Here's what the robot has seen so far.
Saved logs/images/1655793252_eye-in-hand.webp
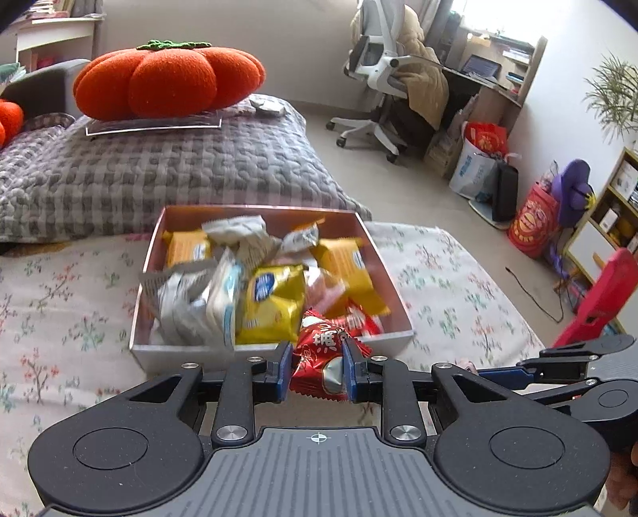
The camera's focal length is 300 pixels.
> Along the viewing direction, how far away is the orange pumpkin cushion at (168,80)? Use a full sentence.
From the lens, the orange pumpkin cushion at (168,80) is about 0.315 m away.
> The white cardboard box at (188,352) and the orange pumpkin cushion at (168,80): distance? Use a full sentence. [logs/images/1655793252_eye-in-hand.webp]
Taking depth into account, the white cardboard box at (188,352) and the orange pumpkin cushion at (168,80) are 0.372 m apart.
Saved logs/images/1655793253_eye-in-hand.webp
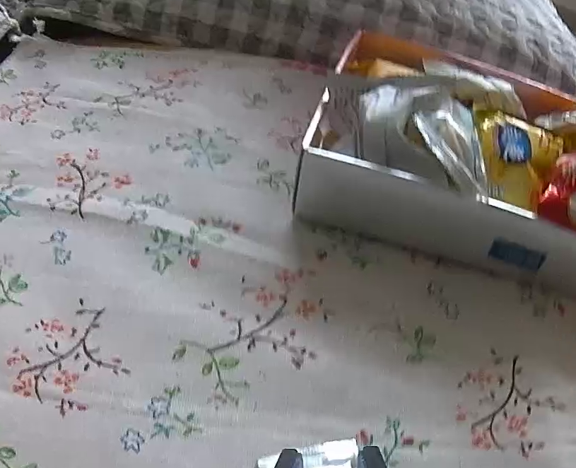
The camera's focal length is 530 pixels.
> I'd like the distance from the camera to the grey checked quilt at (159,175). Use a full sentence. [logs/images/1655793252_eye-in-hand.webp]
The estimated depth of the grey checked quilt at (159,175) from the camera is 0.329 m.
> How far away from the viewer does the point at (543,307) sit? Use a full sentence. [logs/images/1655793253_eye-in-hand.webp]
From where the picture was taken, the point at (543,307) is about 0.268 m away.
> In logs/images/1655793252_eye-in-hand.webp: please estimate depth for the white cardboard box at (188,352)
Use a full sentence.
The camera sees the white cardboard box at (188,352) at a depth of 0.208 m.
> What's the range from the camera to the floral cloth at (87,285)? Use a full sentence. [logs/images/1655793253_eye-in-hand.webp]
Along the camera's viewing axis, the floral cloth at (87,285) is 0.242 m out.
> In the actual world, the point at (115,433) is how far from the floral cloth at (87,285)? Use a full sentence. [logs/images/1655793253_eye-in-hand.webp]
Going straight from the point at (115,433) to the floral cloth at (87,285) covers 0.080 m.
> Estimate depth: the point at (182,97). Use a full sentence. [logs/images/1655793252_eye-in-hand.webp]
The camera is separated from the point at (182,97) by 0.345 m.
